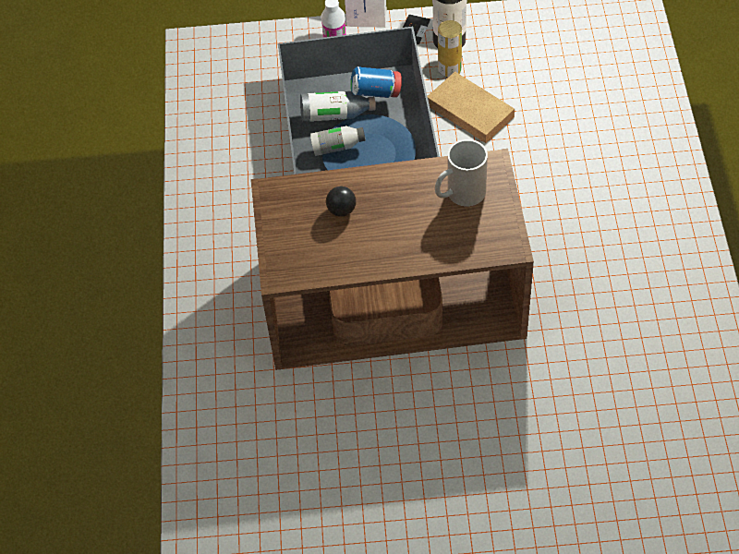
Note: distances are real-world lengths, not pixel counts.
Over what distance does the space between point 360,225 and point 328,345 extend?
0.282 meters

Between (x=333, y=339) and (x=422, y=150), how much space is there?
1.703 feet

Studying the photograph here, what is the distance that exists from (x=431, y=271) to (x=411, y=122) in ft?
2.098

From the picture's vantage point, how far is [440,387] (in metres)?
2.770

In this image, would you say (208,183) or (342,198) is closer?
(342,198)

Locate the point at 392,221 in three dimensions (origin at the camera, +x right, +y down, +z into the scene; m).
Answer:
(0.042, -0.104, 2.673)

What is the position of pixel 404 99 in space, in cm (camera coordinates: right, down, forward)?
(7.7, -39.6, 318.9)

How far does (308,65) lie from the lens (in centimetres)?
320.5

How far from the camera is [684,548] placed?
8.396 ft

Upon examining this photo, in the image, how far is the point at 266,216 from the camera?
105.98 inches

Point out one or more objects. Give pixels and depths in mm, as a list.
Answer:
- box [470,107]: 3133 mm
- bottle [336,139]: 3048 mm

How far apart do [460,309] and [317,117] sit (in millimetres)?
563

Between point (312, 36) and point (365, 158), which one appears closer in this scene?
point (365, 158)

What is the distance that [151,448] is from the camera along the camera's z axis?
3403mm

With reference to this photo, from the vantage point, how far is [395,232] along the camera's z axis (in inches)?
104.64

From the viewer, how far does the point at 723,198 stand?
374.8 cm

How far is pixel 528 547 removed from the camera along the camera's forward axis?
8.442ft

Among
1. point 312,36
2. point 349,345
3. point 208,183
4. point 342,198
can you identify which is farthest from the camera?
point 312,36
